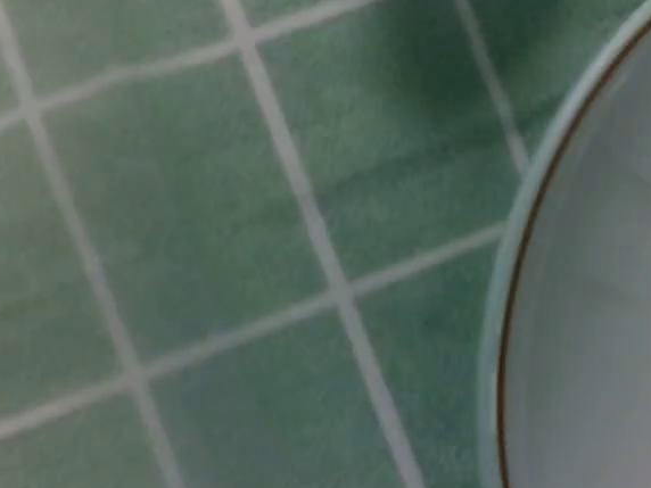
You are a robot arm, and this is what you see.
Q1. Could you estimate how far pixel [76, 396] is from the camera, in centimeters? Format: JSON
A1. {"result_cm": 17.9}

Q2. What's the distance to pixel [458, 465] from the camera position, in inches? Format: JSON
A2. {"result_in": 7.0}

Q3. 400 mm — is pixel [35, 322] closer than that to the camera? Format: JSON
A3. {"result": true}

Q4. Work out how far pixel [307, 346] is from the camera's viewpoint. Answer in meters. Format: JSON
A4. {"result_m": 0.181}

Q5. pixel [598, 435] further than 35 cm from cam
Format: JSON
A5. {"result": false}

